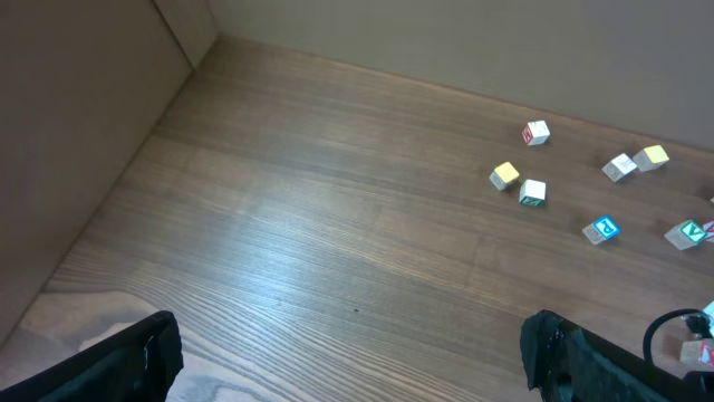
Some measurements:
Looking through the camera, the point at (x=296, y=283) is about 56.0cm away.
Of the two, the point at (x=227, y=158) and the point at (x=609, y=322), the one nearest the camera is the point at (x=609, y=322).
The camera is separated from the point at (x=645, y=297) by 52.6cm.
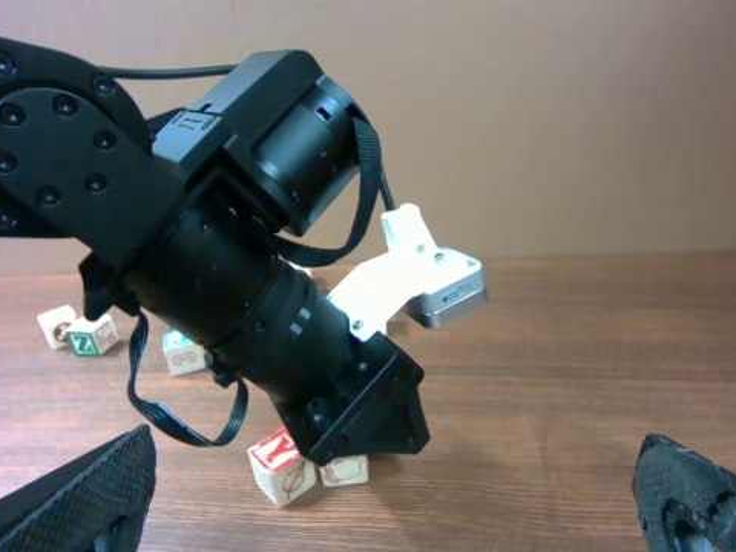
Looking through the camera, the point at (x=508, y=339) is about 45.8cm away.
Of the two, the point at (x=3, y=456) and the point at (x=123, y=499), the one nearest the camera is the point at (x=123, y=499).
The camera is separated from the point at (x=319, y=351) by 23.6cm.
